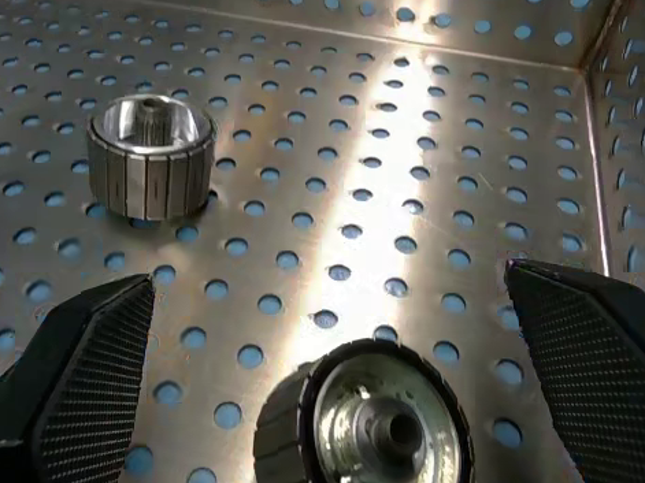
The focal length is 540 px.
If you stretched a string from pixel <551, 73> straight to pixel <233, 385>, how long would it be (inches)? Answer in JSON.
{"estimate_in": 7.2}
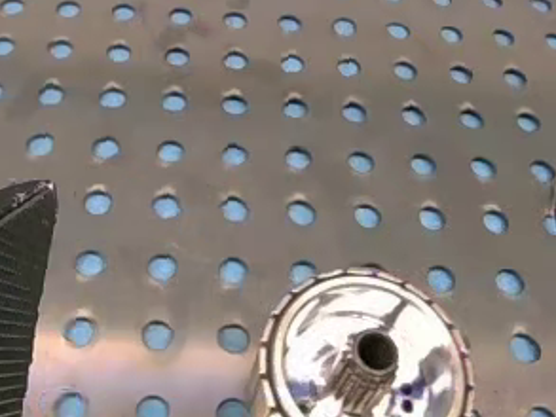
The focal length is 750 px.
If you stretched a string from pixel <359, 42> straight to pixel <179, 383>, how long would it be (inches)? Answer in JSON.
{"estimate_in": 5.3}
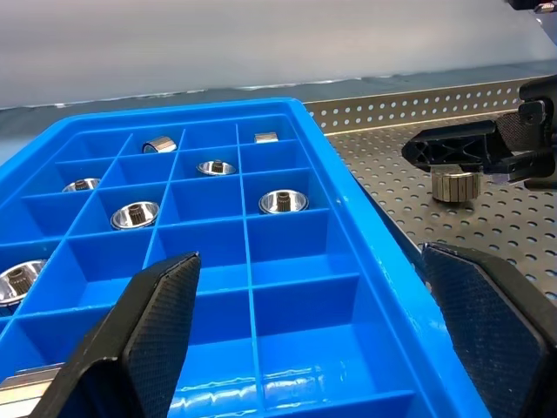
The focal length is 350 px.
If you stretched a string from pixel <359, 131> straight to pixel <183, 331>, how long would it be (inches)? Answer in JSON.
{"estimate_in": 16.2}
